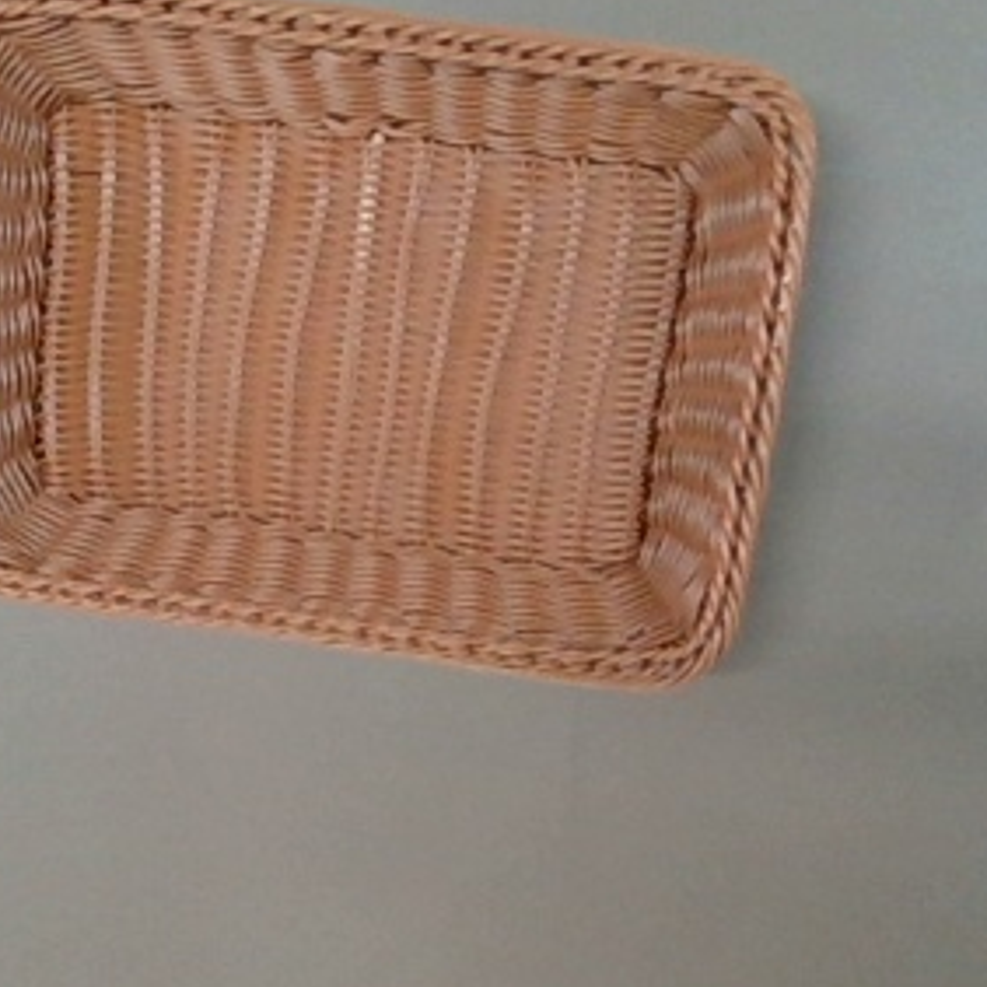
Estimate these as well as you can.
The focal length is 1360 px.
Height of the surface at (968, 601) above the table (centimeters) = 0.0
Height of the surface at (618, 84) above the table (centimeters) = 4.7
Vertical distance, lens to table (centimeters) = 58.1
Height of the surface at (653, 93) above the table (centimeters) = 4.6
